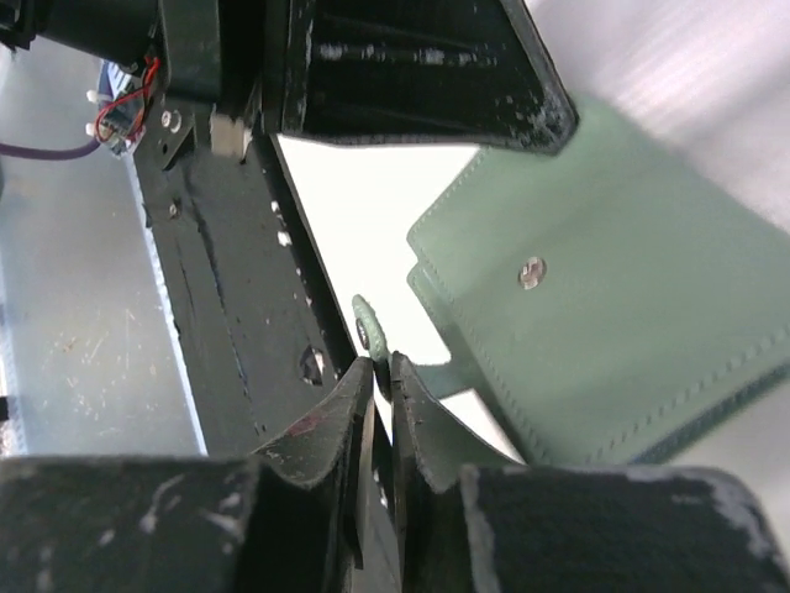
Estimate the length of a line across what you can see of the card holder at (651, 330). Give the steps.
Real span ≈ 8.9 cm
Opposite edges: (525, 155), (710, 427)
Apparent span = √((710 - 525)² + (427 - 155)²) = 329 px
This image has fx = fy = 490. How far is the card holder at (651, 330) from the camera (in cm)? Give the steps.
Distance = focal length · real span / apparent span = 490 · 8.9 / 329 = 13.3 cm
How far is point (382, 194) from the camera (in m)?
0.200
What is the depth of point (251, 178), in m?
0.257
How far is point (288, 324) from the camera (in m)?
0.236
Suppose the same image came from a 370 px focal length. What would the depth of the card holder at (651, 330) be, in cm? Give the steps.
Distance = focal length · real span / apparent span = 370 · 8.9 / 329 = 10.0 cm
